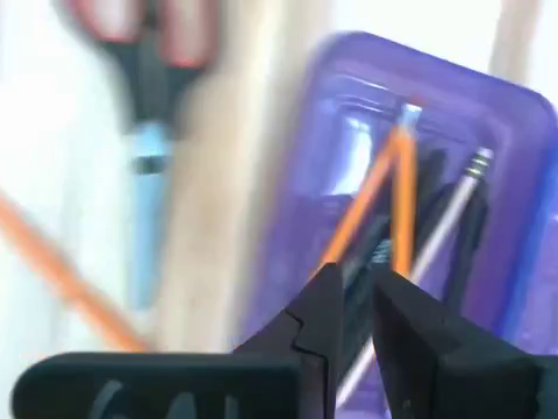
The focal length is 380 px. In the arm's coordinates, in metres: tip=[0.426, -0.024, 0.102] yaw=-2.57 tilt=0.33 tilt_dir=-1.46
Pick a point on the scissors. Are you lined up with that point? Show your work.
Scissors: pixel (156, 34)
Where the gripper would land: (308, 231)
Offset right in the picture ~ -0.080 m
Offset up in the picture ~ 0.105 m
Picture right, in the arm's axes = (cos(yaw), sin(yaw)) = (cos(-2.57), sin(-2.57)) = (-0.841, -0.541)
Picture up, in the arm's axes = (-sin(yaw), cos(yaw)) = (0.541, -0.841)
Move = offset right * picture right + offset up * picture up = -0.080 * (-0.841, -0.541) + 0.105 * (0.541, -0.841) = (0.124, -0.045) m
Target = tip + move = (0.426, -0.024) + (0.124, -0.045) = (0.550, -0.069) m
Distance to move = sqrt(0.124**2 + (-0.045)**2) = 0.132 m
Lined up (within 0.02 m)? 0.132 >= 0.02, so no
